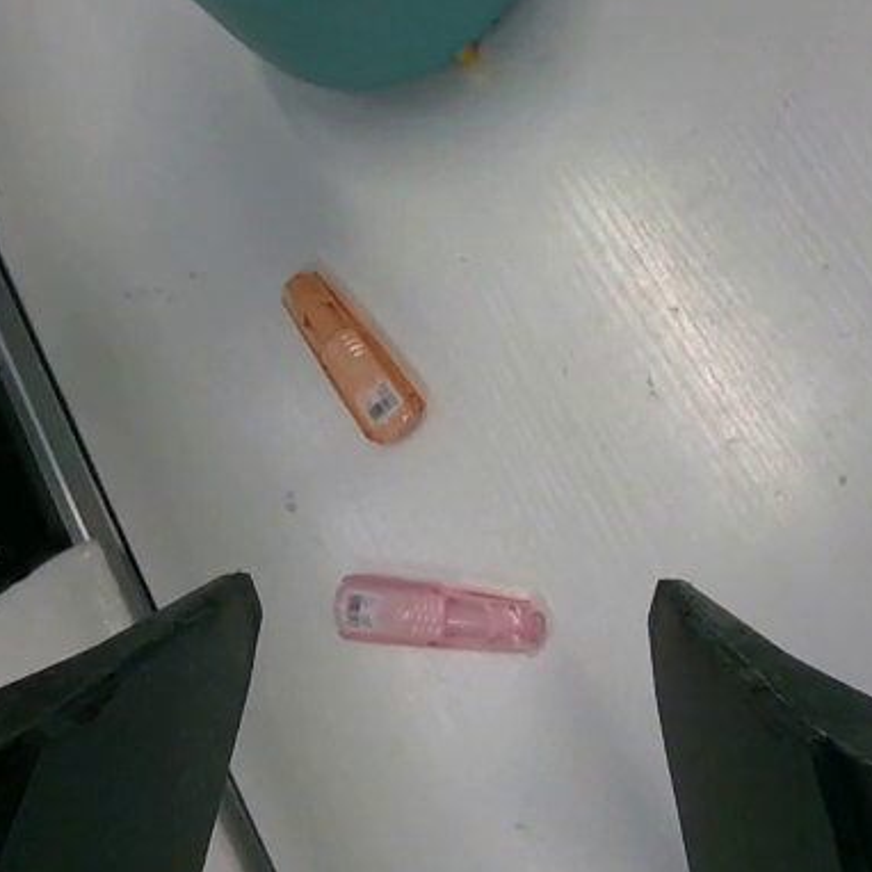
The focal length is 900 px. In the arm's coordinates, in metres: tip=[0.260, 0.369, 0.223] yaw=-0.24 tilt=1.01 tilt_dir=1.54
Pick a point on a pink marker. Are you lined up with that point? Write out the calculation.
Pink marker: at (437, 615)
Spot straight below the gripper: (640, 588)
Offset right in the image ≈ -0.078 m
Offset up in the image ≈ -0.011 m
Image right, in the arm's axes = (cos(yaw), sin(yaw)) = (cos(-0.24), sin(-0.24)) = (0.971, -0.238)
Image up, in the arm's axes = (-sin(yaw), cos(yaw)) = (0.238, 0.971)
Move = offset right × image right + offset up × image up = -0.078 × (0.971, -0.238) + (-0.011) × (0.238, 0.971) = (-0.078, 0.008) m
Goal = tip + move = (0.260, 0.369) + (-0.078, 0.008) = (0.182, 0.377) m
Distance to move = √((-0.078)² + 0.008²) = 0.078 m
Lined up (within 0.02 m)? 0.078 ≥ 0.02, so no
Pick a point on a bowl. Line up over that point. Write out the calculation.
Bowl: at (352, 12)
Spot straight below the gripper: (640, 588)
Offset right in the image ≈ -0.083 m
Offset up in the image ≈ 0.200 m
Image right, in the arm's axes = (cos(yaw), sin(yaw)) = (cos(-0.24), sin(-0.24)) = (0.971, -0.238)
Image up, in the arm's axes = (-sin(yaw), cos(yaw)) = (0.238, 0.971)
Move = offset right × image right + offset up × image up = -0.083 × (0.971, -0.238) + 0.200 × (0.238, 0.971) = (-0.033, 0.214) m
Goal = tip + move = (0.260, 0.369) + (-0.033, 0.214) = (0.227, 0.583) m
Distance to move = √((-0.033)² + 0.214²) = 0.217 m
Lined up before the move (within 0.02 m)? 0.217 ≥ 0.02, so no
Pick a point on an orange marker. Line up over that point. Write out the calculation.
Orange marker: at (352, 354)
Spot straight below the gripper: (640, 588)
Offset right in the image ≈ -0.114 m
Offset up in the image ≈ 0.096 m
Image right, in the arm's axes = (cos(yaw), sin(yaw)) = (cos(-0.24), sin(-0.24)) = (0.971, -0.238)
Image up, in the arm's axes = (-sin(yaw), cos(yaw)) = (0.238, 0.971)
Move = offset right × image right + offset up × image up = -0.114 × (0.971, -0.238) + 0.096 × (0.238, 0.971) = (-0.088, 0.120) m
Goal = tip + move = (0.260, 0.369) + (-0.088, 0.120) = (0.172, 0.489) m
Distance to move = √((-0.088)² + 0.120²) = 0.149 m
Lined up before the move (within 0.02 m)? 0.149 ≥ 0.02, so no
